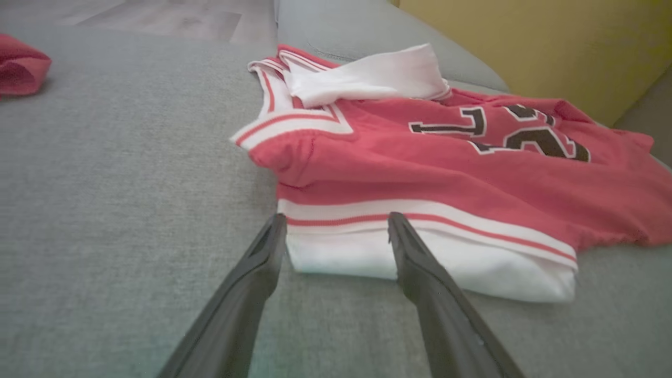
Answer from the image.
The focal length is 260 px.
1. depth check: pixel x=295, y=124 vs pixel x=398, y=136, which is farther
pixel x=398, y=136
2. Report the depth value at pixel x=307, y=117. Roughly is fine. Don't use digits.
fifteen centimetres
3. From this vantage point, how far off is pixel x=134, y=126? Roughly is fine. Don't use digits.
fifteen centimetres
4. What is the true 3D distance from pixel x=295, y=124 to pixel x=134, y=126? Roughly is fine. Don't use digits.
ten centimetres
